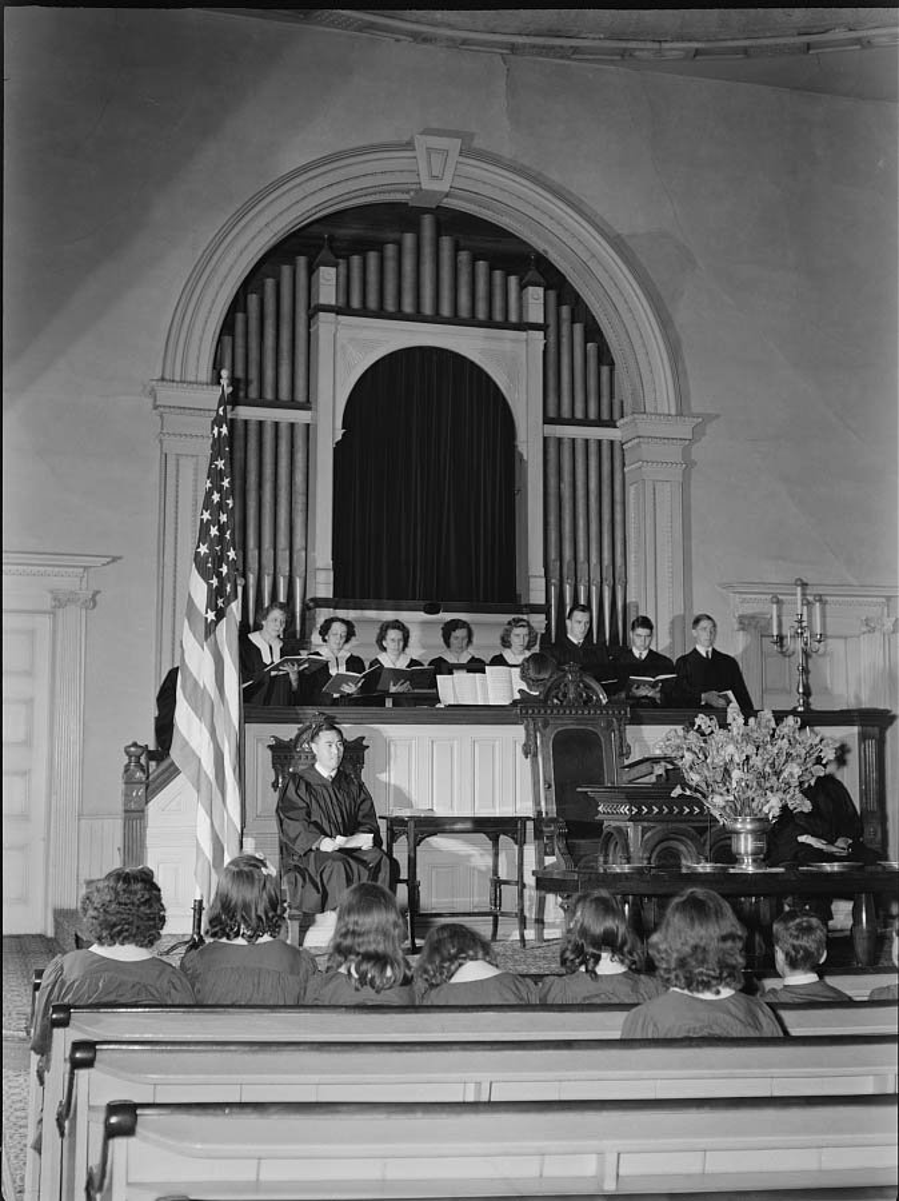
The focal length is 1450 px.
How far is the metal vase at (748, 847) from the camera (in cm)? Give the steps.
Endpoints: (748, 816), (748, 871)
Actual size ≈ 24.9 cm
Apparent size = 871 − 816 = 55 px
Depth = focal length × actual size ÷ apparent size = 1450 × 24.9 ÷ 55 = 656.5 cm
